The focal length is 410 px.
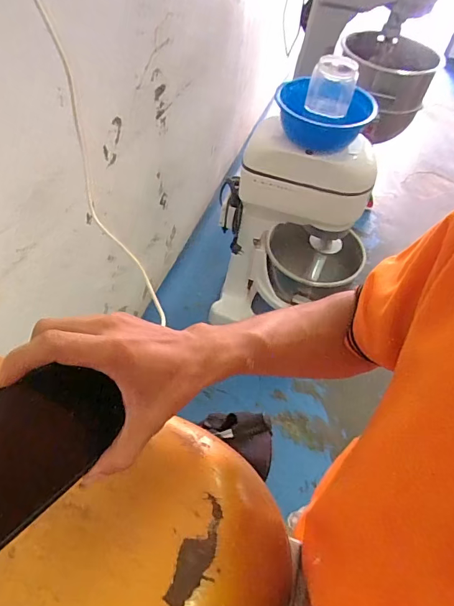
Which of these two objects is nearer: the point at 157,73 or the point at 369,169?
the point at 157,73

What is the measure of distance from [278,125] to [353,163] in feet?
0.863

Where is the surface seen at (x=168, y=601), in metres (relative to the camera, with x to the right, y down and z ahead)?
(-0.045, 0.229, 0.317)

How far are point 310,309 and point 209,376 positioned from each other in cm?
14.3

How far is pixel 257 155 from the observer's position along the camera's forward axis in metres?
1.291

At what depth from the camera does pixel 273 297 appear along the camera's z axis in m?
1.643

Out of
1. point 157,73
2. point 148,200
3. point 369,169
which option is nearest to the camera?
point 157,73

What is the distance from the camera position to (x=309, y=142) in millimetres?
1216

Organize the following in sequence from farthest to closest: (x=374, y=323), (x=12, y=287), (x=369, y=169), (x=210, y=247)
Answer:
(x=210, y=247) → (x=369, y=169) → (x=12, y=287) → (x=374, y=323)

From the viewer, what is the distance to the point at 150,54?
1.124 meters

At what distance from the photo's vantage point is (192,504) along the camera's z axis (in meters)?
0.360

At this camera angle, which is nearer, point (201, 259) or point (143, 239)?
point (143, 239)

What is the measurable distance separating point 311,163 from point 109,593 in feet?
3.937

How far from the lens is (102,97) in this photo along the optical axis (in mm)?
979

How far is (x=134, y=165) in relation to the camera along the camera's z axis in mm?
1287

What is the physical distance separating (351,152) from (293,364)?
107.3cm

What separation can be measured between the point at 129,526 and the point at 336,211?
1228mm

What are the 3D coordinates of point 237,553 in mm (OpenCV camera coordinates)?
(9, 213, 352)

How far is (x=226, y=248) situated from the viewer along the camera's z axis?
2.011 metres

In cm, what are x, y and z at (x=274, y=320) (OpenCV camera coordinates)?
(4.5, 1.7, 38.9)

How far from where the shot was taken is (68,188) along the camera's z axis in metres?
0.958

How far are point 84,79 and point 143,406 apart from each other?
0.859 meters

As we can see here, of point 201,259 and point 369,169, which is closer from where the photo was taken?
point 369,169
